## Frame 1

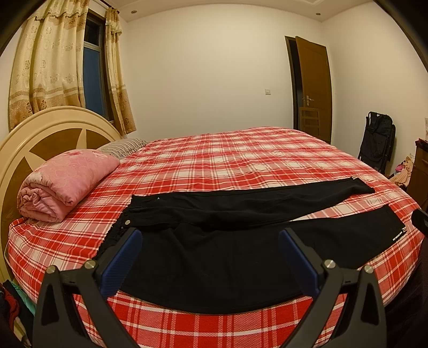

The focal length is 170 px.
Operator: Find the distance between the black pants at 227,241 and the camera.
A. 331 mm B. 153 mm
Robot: A
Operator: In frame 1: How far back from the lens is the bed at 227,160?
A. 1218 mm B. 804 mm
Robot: B
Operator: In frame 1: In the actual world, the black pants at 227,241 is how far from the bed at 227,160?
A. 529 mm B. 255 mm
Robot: A
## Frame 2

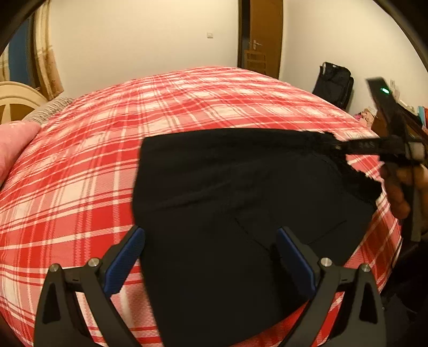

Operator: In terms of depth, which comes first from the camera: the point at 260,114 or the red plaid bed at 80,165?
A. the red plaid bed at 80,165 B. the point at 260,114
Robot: A
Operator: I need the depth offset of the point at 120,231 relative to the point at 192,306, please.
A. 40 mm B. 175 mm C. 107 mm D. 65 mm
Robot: D
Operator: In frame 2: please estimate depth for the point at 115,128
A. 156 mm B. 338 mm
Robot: B
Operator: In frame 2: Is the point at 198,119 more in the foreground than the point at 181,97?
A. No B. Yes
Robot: B
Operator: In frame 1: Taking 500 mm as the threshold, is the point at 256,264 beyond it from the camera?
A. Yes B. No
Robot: B
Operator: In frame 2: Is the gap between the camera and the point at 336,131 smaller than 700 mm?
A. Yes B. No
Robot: A
